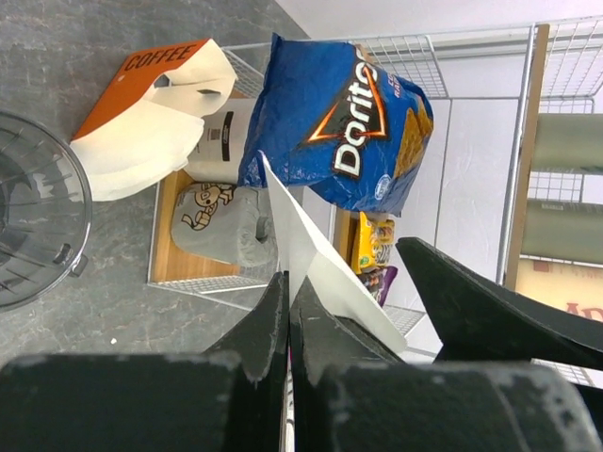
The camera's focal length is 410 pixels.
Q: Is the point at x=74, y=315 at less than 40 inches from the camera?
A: yes
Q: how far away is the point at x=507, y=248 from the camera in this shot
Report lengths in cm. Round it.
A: approximately 35 centimetres
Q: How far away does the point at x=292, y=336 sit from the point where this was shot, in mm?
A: approximately 87 millimetres
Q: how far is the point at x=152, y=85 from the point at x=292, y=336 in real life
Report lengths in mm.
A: approximately 361 millimetres
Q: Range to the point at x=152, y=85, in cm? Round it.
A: approximately 38 centimetres
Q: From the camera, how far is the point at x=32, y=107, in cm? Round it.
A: approximately 37 centimetres
